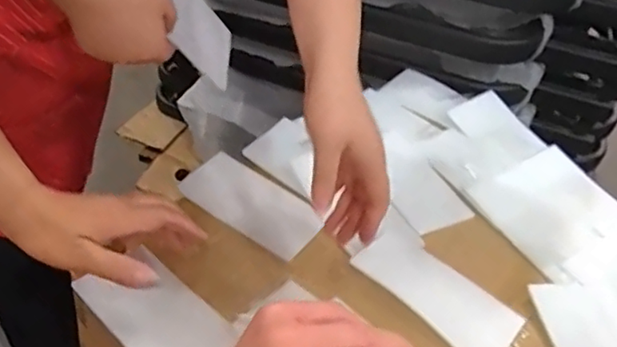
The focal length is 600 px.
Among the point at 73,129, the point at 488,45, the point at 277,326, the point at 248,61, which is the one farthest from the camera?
the point at 248,61

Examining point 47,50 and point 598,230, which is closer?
point 47,50

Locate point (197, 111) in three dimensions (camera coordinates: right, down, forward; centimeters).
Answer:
(-21.3, -11.9, 112.5)

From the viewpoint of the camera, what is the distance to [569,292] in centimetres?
60.0

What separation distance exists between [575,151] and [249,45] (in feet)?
1.97

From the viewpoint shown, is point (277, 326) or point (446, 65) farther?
point (446, 65)

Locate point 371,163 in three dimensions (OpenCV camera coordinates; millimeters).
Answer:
(48, -8, 488)

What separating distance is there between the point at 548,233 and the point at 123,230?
0.45 meters

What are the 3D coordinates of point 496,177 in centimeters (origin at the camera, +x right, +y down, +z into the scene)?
(20.9, 0.3, 70.9)

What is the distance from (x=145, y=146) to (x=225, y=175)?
800 mm

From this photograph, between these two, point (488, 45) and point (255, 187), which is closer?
point (255, 187)

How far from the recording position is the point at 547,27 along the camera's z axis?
0.90 m

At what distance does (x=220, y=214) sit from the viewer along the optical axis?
60.8 cm

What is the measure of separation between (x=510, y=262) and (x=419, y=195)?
4.38 inches

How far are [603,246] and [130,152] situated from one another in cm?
101.1

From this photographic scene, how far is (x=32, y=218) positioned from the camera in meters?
0.41

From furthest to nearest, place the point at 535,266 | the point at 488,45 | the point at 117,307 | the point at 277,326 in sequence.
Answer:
1. the point at 488,45
2. the point at 535,266
3. the point at 117,307
4. the point at 277,326

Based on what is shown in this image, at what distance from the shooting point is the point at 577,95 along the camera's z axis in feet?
3.42

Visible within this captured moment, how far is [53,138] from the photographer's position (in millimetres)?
659

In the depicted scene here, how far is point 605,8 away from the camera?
93.3cm

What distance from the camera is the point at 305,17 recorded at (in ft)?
1.60

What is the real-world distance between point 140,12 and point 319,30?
14.4cm

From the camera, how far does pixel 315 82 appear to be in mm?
470
